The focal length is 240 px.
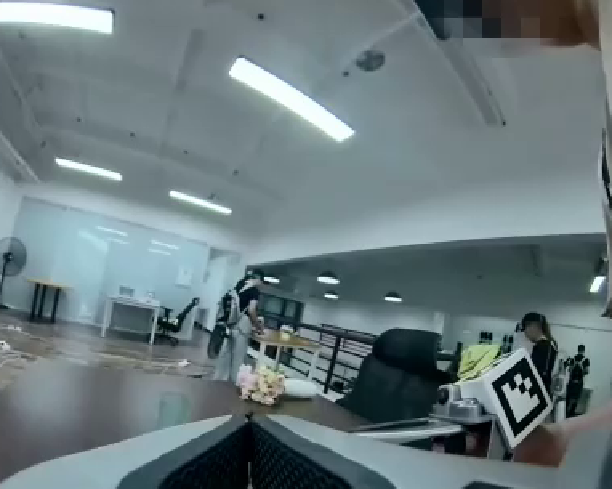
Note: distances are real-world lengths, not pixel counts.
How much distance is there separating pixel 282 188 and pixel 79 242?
453.2 cm

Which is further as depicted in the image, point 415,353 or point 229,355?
point 229,355

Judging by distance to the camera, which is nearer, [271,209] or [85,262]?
[85,262]

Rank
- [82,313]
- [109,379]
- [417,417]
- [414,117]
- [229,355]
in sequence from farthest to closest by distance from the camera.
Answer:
1. [82,313]
2. [414,117]
3. [229,355]
4. [417,417]
5. [109,379]

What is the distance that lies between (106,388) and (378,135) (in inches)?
152.25

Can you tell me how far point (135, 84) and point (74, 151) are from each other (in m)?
2.565

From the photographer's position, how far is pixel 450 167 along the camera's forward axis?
273.4cm

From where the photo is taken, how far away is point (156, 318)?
375.0cm

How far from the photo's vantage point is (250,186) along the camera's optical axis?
524.6 centimetres

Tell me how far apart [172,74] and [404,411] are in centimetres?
403.0

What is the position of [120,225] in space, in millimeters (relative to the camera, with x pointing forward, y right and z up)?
(4309, -3912, 589)

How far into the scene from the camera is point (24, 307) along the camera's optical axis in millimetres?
2638

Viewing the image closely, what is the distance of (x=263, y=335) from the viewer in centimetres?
301.6

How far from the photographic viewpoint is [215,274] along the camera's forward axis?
18.850 ft

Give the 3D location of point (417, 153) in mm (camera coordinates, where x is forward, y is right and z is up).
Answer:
(3133, 1439, 1181)

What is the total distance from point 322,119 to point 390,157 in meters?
1.626

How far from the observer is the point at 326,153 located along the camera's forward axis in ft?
13.258

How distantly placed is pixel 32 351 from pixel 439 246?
4889mm

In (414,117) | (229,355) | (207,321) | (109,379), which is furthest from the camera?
(207,321)

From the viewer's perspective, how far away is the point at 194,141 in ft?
13.229

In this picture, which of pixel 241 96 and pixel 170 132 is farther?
pixel 170 132

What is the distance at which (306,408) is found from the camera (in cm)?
83.6

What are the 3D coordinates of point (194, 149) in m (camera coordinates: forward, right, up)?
(4.239, -1.996, 1.874)
